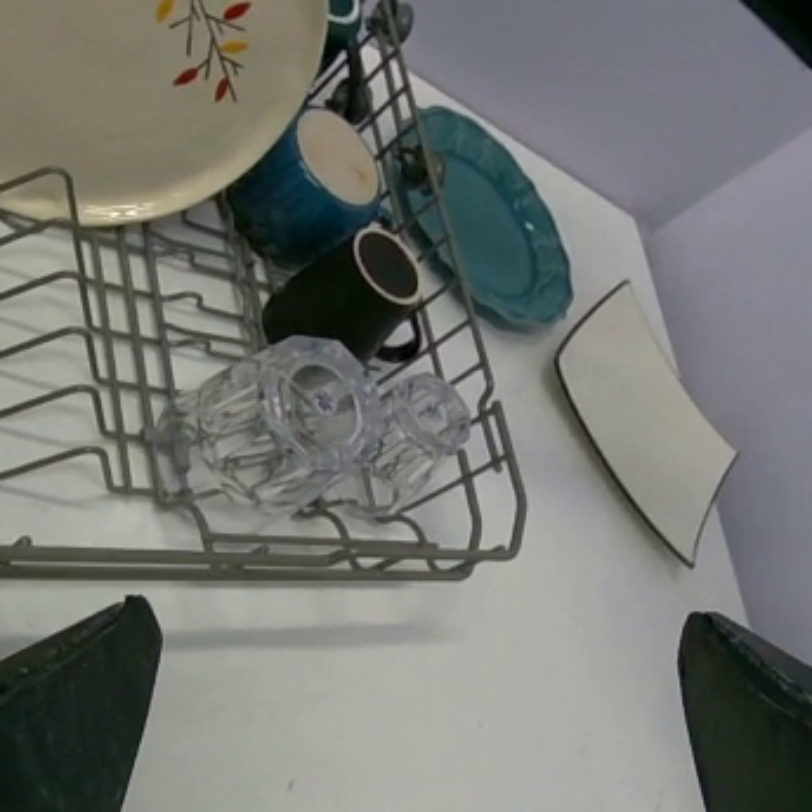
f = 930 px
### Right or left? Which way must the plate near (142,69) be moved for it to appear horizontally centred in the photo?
right

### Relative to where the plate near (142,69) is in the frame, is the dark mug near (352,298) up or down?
down

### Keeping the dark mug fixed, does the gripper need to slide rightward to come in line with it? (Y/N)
N

